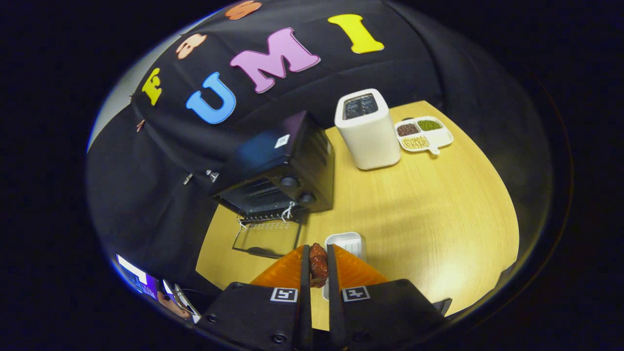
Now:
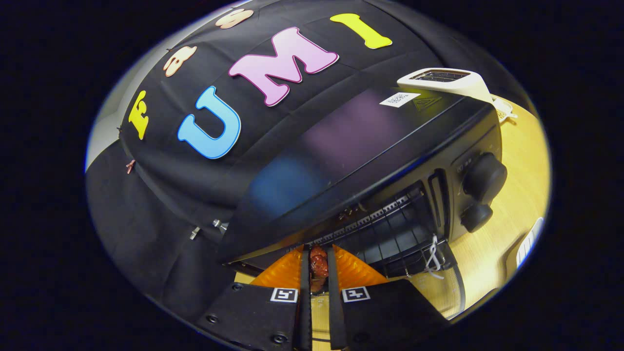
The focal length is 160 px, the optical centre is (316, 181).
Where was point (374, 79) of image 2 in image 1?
[347, 81]
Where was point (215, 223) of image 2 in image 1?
[207, 172]
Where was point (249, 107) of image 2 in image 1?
[244, 91]
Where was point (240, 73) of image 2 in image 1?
[238, 65]
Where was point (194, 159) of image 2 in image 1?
[197, 122]
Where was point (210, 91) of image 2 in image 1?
[214, 76]
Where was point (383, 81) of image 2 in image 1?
[354, 85]
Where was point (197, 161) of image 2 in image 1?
[199, 124]
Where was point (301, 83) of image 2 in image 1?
[284, 78]
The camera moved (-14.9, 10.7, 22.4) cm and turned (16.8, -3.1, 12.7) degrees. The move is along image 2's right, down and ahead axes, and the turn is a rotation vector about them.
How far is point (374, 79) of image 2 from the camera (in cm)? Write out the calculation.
Match in image 1: (347, 81)
Lens distortion: too large to triangulate
Estimated depth ≈ 46.7 cm
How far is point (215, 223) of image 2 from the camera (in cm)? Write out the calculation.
Match in image 1: (207, 172)
Lens distortion: too large to triangulate
Estimated depth ≈ 46.0 cm
